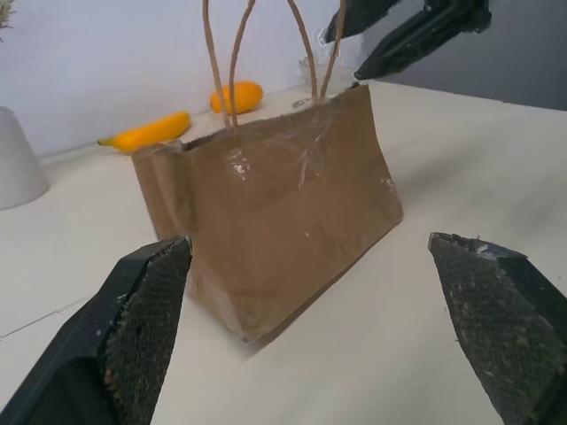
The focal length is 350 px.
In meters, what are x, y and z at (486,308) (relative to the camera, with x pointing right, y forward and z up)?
(0.044, 0.076, -0.020)

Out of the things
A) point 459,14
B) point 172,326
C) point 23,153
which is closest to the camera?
point 172,326

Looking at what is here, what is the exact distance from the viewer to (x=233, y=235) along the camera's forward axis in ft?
0.750

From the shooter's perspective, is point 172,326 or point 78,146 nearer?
point 172,326

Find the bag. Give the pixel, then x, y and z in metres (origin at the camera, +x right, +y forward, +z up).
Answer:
(283, 213), at (0.000, 0.253, 0.002)

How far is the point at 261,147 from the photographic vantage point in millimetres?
244

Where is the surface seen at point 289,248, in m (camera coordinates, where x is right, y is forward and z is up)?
(0.004, 0.252, -0.023)

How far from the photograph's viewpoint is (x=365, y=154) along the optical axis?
0.313 m

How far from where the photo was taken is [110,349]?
2.29 inches

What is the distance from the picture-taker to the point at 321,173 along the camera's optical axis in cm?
27.8

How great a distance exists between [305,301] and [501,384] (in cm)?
18.8

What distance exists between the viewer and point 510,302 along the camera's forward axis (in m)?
0.068

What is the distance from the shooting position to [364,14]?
25.6cm

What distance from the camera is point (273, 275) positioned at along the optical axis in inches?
9.47

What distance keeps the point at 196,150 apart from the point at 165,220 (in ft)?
0.159

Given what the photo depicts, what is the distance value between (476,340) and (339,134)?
0.232m

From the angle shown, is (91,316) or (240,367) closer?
(91,316)

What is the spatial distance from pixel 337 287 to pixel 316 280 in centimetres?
3.0
